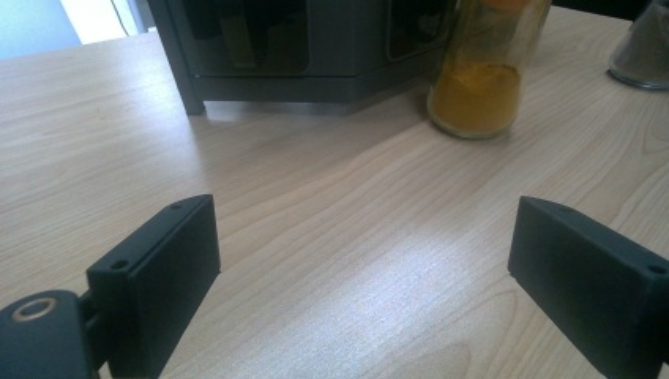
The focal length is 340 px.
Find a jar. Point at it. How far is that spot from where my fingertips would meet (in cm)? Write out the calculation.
Where the fingertips would meet: pixel (363, 213), depth ≈ 11.4 cm
Jar: pixel (477, 89), depth ≈ 21.9 cm
Forward = object depth − fingertip depth = 21.9 − 11.4 = 10.5 cm
Right of the fingertips ≈ 8.2 cm
Down from the fingertips ≈ -7.2 cm
Straight-line distance = √(forward² + right² + down²) = √(10.5² + 8.2² + (-7.2)²) = 15.1 cm
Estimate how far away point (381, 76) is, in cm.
25.0
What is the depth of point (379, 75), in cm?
24.7
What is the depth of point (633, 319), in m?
0.061
